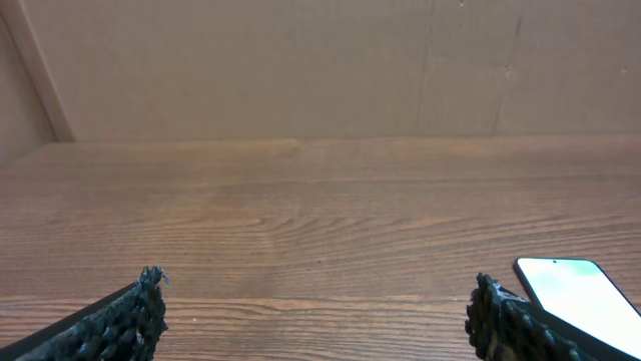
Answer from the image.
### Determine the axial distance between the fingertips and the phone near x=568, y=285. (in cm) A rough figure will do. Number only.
15

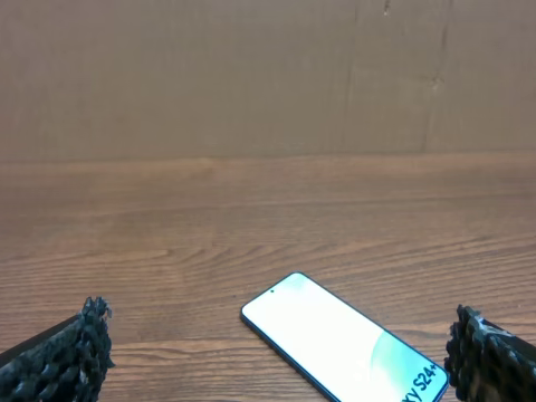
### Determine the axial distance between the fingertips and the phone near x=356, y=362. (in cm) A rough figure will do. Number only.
12

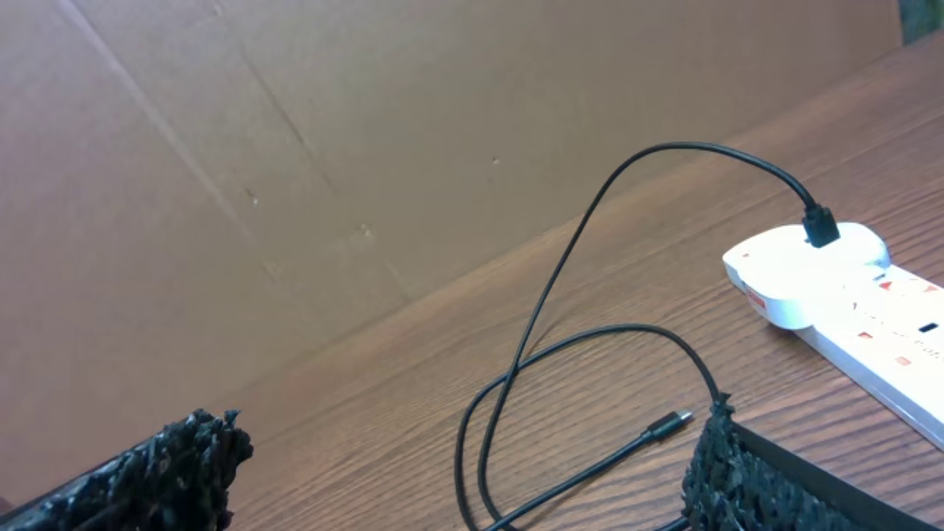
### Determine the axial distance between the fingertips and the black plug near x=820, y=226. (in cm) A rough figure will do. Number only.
18

